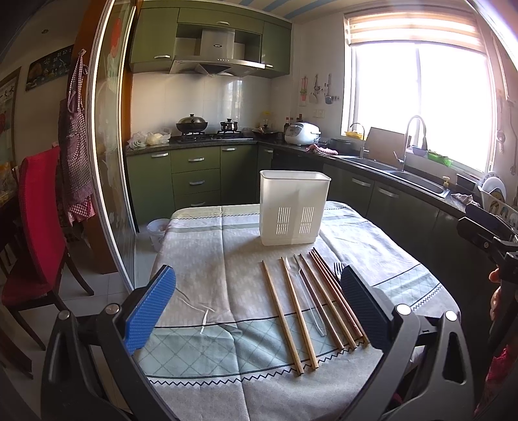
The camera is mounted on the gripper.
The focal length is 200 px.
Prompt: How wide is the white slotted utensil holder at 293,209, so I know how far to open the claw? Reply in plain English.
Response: Roughly 14.1 cm.

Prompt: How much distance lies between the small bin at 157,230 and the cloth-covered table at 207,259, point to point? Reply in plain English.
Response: About 134.8 cm.

